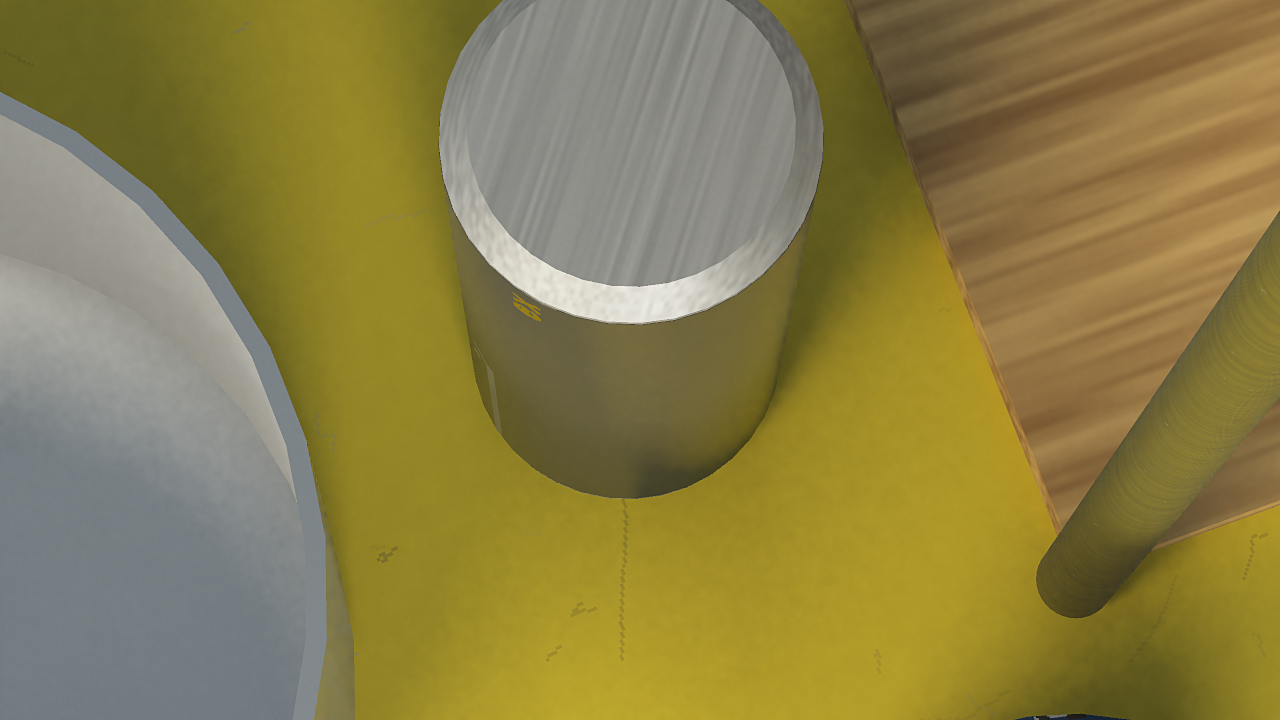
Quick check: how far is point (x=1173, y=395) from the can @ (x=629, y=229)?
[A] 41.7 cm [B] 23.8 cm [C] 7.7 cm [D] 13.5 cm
[C]
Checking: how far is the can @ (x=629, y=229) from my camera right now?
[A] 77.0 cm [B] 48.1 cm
[B]
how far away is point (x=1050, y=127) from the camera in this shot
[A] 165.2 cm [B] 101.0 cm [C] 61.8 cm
[C]
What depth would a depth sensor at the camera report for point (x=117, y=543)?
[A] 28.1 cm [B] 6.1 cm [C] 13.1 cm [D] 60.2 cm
[D]
